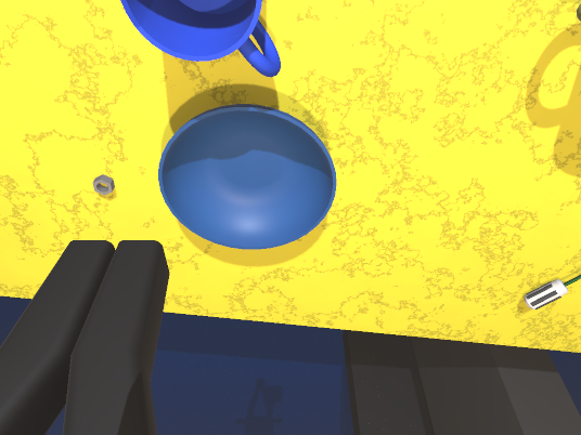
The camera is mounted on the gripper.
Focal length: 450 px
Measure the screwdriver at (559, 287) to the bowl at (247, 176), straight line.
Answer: About 15.1 inches.
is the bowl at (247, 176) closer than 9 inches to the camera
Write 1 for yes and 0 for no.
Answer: 0
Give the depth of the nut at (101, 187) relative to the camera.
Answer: About 16.7 inches.
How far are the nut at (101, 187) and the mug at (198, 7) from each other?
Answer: About 7.7 inches.
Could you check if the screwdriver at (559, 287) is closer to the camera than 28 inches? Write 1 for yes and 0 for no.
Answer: 1
